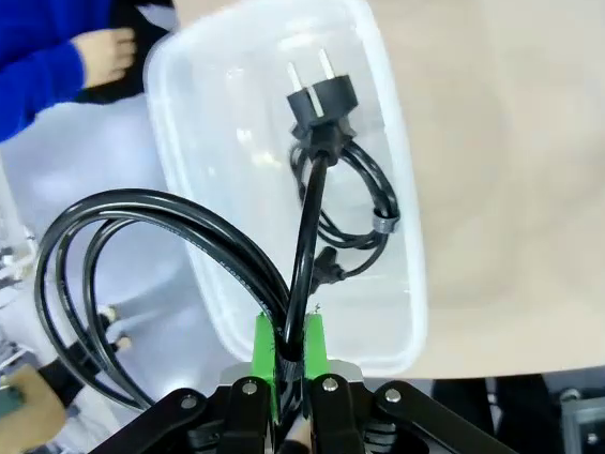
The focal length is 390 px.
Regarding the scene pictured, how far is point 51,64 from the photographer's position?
44.1 centimetres

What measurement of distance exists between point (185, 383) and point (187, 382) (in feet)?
0.086

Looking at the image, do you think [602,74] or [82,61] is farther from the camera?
[82,61]

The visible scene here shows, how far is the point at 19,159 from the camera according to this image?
2201 mm

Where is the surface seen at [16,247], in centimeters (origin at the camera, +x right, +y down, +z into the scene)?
(-241.0, 15.5, 265.2)

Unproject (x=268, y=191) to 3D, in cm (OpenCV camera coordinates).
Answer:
(-3.8, -4.0, 43.1)

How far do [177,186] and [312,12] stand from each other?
20.2 centimetres

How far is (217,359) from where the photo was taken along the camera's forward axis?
1975 mm

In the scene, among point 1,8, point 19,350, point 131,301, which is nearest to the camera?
point 1,8

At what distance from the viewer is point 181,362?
2137mm

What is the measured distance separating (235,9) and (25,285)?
11.104 ft

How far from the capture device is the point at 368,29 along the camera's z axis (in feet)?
0.793

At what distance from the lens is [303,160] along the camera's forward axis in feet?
1.204

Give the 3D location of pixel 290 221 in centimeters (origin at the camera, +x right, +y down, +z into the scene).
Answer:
(-1.3, -0.7, 43.3)

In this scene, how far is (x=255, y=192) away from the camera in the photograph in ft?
1.419

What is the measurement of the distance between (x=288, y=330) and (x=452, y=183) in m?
0.278

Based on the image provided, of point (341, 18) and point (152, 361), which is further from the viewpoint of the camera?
point (152, 361)

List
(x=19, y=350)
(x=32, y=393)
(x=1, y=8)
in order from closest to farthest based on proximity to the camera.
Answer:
1. (x=1, y=8)
2. (x=32, y=393)
3. (x=19, y=350)

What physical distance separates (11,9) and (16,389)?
6.384 feet

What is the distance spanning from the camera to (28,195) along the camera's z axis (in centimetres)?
228.9

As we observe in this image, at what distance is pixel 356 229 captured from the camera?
408mm

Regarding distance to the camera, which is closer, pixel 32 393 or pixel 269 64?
pixel 269 64

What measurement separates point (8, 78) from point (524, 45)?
62.3 centimetres
